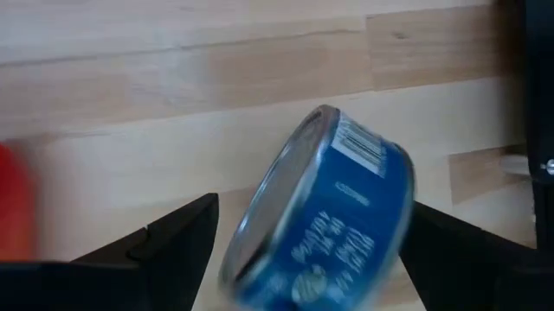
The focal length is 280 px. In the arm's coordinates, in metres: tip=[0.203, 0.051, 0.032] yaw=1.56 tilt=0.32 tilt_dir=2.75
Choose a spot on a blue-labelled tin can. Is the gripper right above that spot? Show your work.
Blue-labelled tin can: at (325, 219)
Going straight down, the gripper lands at: (304, 204)
Gap right in the picture ≈ -0.001 m
Gap up in the picture ≈ 0.003 m
Picture right, in the arm's axes = (cos(yaw), sin(yaw)) = (cos(1.56), sin(1.56)) = (0.011, 1.000)
Picture up, in the arm's axes = (-sin(yaw), cos(yaw)) = (-1.000, 0.011)
Move = gap right × picture right + gap up × picture up = -0.001 × (0.011, 1.000) + 0.003 × (-1.000, 0.011) = (-0.003, -0.001) m
New position = tip + move = (0.203, 0.051) + (-0.003, -0.001) = (0.200, 0.050) m
Distance to move = √((-0.003)² + (-0.001)²) = 0.003 m
Lined up (within 0.02 m)? 0.003 < 0.02, so yes
